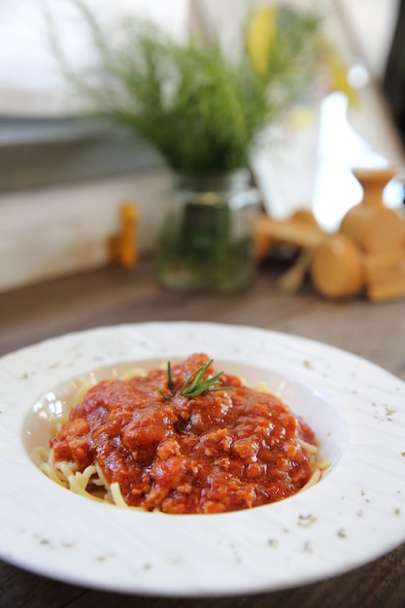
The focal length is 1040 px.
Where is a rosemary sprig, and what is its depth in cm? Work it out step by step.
Pixel: (194, 383)
Endpoints: (159, 388), (232, 387)
Apparent size = √((232 − 159)² + (388 − 387)²) = 73 px
Real size ≈ 4.3 cm
Distance from the camera = focal length × real size ÷ apparent size = 1040 × 4.3 ÷ 73 = 61.3 cm
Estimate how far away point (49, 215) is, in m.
0.976
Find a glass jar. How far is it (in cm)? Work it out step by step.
Pixel: (209, 234)
Endpoints: (191, 292), (227, 174)
Apparent size = √((227 − 191)² + (292 − 174)²) = 123 px
Real size ≈ 11.2 cm
Distance from the camera = focal length × real size ÷ apparent size = 1040 × 11.2 ÷ 123 = 94.7 cm
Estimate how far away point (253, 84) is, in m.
0.931
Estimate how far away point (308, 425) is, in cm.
64.3
